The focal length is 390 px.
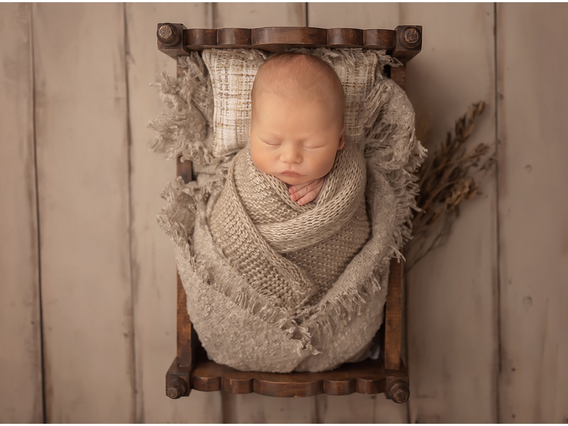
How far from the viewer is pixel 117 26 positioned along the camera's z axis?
2.60 feet

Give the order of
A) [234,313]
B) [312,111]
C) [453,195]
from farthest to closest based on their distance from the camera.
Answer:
[453,195]
[234,313]
[312,111]

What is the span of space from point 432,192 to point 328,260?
267mm

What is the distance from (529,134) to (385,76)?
36 cm

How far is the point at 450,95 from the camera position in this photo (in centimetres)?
77

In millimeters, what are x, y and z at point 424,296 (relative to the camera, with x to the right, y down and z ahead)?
(294, 175, 802)

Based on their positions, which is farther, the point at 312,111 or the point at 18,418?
the point at 18,418

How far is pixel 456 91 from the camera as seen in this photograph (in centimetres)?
77

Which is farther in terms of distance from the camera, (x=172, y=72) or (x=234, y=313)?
(x=172, y=72)

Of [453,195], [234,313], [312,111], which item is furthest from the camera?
[453,195]

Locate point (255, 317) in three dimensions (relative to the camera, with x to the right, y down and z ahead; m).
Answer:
(-0.04, 0.17, 0.62)

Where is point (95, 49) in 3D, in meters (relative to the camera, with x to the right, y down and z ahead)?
(-0.38, -0.33, 0.80)

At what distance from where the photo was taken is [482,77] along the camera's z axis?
0.77 meters

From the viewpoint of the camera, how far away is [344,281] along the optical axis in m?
0.63

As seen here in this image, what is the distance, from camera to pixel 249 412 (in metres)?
0.84

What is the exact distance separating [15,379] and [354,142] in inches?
34.4

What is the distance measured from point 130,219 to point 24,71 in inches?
14.6

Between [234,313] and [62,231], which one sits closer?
[234,313]

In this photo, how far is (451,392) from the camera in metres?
0.82

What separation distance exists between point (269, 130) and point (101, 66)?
0.48 m

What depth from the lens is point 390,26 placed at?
77cm

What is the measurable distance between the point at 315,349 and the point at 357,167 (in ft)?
0.98

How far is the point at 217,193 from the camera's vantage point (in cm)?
67
